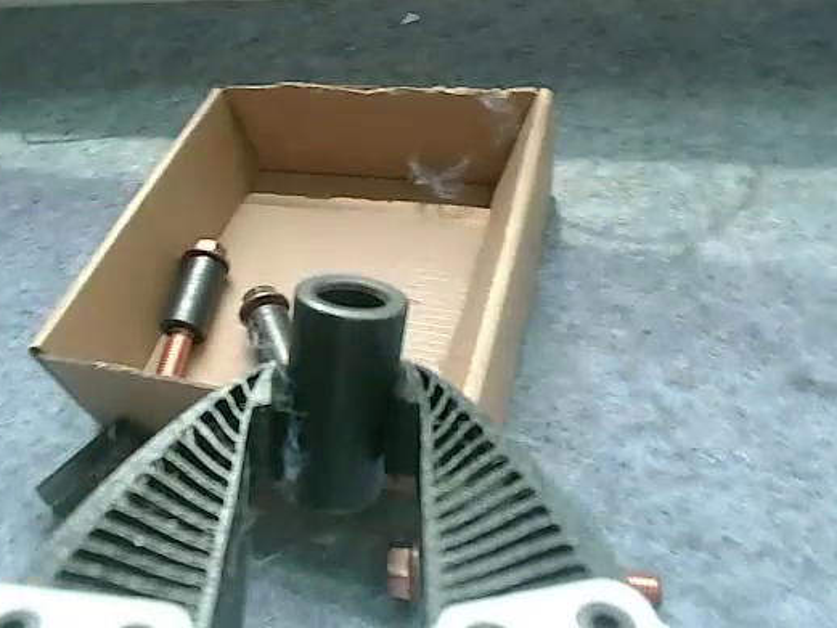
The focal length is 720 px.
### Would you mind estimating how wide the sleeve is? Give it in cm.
1.5 centimeters.

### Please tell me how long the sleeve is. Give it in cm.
3.7 centimeters.

